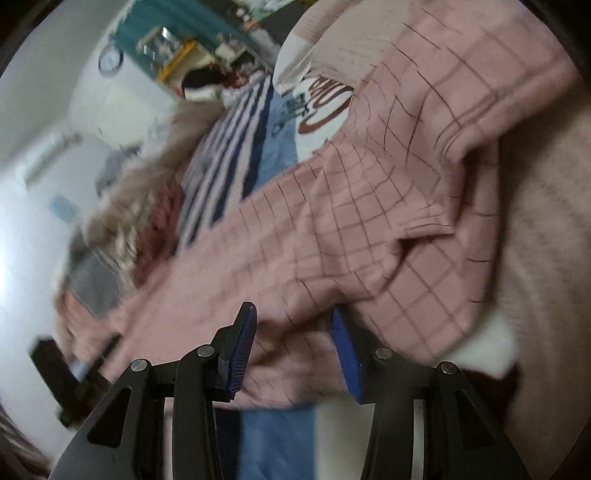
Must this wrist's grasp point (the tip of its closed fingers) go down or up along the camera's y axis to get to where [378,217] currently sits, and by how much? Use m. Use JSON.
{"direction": "up", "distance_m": 0.055}

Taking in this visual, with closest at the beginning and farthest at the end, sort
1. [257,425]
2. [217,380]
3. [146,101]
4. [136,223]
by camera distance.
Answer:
[217,380], [257,425], [136,223], [146,101]

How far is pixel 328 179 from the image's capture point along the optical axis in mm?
158

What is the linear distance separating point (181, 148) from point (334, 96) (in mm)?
780

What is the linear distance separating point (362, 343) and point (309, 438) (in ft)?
0.213

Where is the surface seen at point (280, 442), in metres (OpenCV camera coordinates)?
(-0.005, 0.110, 0.097)

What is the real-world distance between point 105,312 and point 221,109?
3.301 feet

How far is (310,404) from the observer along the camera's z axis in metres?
0.104

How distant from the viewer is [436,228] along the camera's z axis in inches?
3.46

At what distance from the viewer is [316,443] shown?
0.086 metres

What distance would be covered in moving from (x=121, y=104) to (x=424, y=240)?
357.3 cm

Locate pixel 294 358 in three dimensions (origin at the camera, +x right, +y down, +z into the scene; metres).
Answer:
(0.003, 0.060, 0.118)

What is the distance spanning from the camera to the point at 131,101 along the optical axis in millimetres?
1962

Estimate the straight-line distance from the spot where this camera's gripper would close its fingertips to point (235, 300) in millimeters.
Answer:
64

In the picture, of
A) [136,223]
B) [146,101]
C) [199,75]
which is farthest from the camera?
[146,101]

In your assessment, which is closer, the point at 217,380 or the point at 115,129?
the point at 217,380

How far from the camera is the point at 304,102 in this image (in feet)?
1.034

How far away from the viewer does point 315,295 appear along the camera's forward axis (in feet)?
0.385

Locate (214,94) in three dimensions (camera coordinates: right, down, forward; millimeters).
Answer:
(-559, -1158, 1322)

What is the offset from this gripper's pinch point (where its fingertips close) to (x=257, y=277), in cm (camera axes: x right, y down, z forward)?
(-2.6, -1.7, 4.2)

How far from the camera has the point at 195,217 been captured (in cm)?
37.0

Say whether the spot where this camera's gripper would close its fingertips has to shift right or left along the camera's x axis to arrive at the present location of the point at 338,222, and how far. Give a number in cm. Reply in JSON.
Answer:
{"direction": "right", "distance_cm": 2.8}

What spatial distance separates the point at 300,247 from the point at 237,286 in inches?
2.69

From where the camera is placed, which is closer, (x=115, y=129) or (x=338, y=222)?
(x=338, y=222)

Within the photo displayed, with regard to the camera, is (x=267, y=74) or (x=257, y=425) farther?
(x=267, y=74)

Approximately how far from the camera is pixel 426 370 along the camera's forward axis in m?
0.066

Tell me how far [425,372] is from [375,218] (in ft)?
0.278
